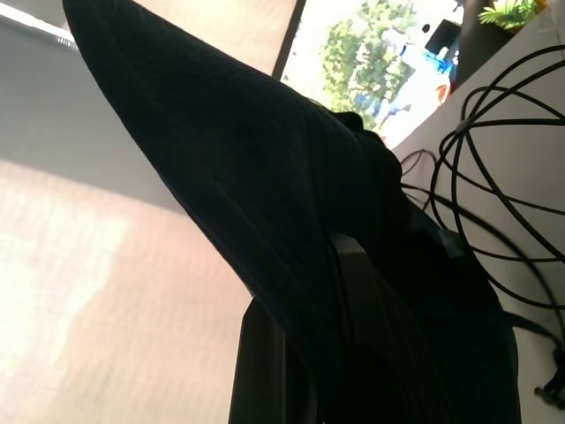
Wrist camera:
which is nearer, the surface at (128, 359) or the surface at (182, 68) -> The surface at (182, 68)
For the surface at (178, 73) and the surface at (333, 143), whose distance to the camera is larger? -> The surface at (333, 143)
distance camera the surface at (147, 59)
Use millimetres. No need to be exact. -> Around 80 mm
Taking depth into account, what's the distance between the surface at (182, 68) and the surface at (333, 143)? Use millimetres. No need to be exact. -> Around 54 mm
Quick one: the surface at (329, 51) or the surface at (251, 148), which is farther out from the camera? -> The surface at (329, 51)
